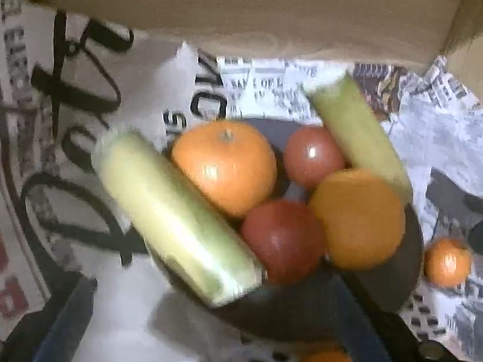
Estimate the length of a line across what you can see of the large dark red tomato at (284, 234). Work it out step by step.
Actual size: about 4.5 cm
Edges: (265, 202), (307, 274)
Size in the image = sqrt((307 - 265)^2 + (274 - 202)^2) = 83 px
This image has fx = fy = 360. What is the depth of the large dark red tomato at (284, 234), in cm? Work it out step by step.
Distance = focal length * actual size / size in the image = 360 * 4.5 / 83 = 19.5 cm
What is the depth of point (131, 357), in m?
0.17
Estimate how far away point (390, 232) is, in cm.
19.2
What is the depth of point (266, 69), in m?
0.36
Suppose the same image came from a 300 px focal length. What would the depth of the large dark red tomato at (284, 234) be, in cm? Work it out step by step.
Distance = focal length * actual size / size in the image = 300 * 4.5 / 83 = 16.3 cm
